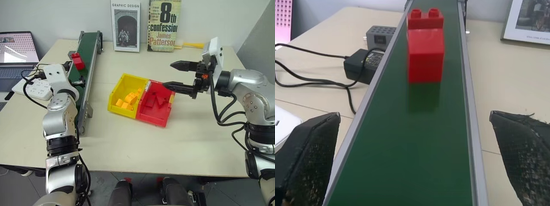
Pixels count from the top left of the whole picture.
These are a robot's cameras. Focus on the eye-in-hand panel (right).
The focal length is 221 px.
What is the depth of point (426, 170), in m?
0.14
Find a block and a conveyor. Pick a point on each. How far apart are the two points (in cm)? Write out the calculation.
Block: pixel (426, 46), depth ≈ 19.3 cm
Conveyor: pixel (409, 154), depth ≈ 15.0 cm
Difference across the image ≈ 8.6 cm
Depth difference = 19.3 - 15.0 = 4.3 cm
Straight-line distance = √(difference across the image² + depth difference²) = √(8.6² + 4.3²) = 9.6 cm
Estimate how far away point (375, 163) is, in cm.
14.5
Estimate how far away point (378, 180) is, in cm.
13.6
